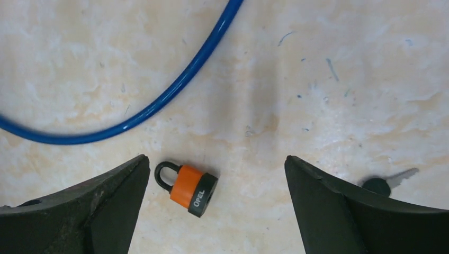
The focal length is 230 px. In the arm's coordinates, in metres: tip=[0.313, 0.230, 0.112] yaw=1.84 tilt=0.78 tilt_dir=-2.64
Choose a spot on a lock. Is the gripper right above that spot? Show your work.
Lock: at (190, 191)
Going straight down, the gripper lands at: (240, 137)
Gap right in the picture ≈ -0.050 m
Gap up in the picture ≈ -0.058 m
Picture right, in the arm's axes = (cos(yaw), sin(yaw)) = (cos(1.84), sin(1.84)) = (-0.266, 0.964)
Picture up, in the arm's axes = (-sin(yaw), cos(yaw)) = (-0.964, -0.266)
Move = gap right × picture right + gap up × picture up = -0.050 × (-0.266, 0.964) + (-0.058) × (-0.964, -0.266) = (0.069, -0.033) m
Goal = tip + move = (0.313, 0.230) + (0.069, -0.033) = (0.382, 0.197) m
Length of the move = √(0.069² + (-0.033)²) = 0.076 m
Lined up (within 0.02 m)? 0.076 ≥ 0.02, so no
